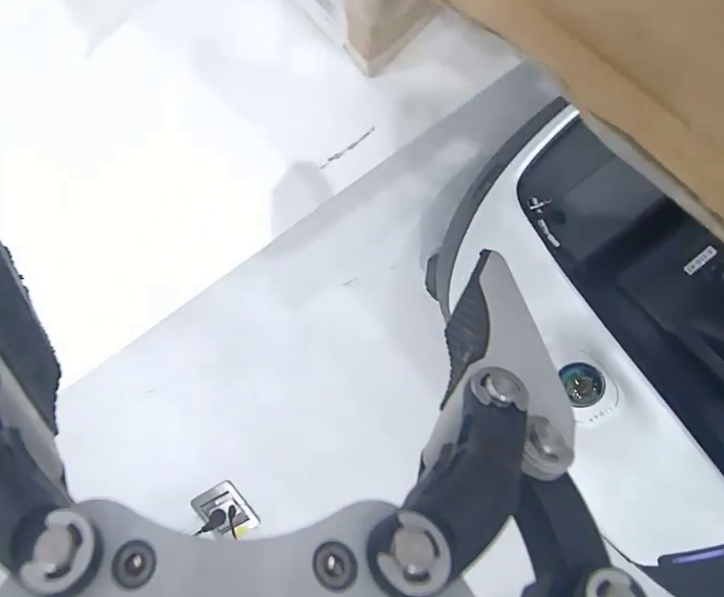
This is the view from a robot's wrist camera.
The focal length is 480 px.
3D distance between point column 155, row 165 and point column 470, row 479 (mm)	260
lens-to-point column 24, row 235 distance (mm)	281
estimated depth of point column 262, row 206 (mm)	277
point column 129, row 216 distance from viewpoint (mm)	278
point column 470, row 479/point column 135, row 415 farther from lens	point column 135, row 415
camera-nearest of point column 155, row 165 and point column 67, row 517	point column 67, row 517
